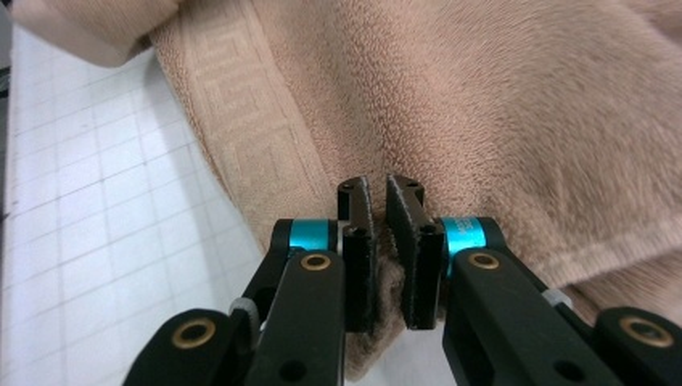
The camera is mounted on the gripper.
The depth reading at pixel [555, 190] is 4.7 in.
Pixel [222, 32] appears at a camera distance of 7.9 in.
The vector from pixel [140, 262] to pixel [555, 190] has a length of 6.9 in.
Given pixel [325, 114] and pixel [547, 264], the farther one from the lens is pixel [325, 114].
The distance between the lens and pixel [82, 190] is 7.2 in.
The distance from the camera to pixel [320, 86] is 7.2 in.
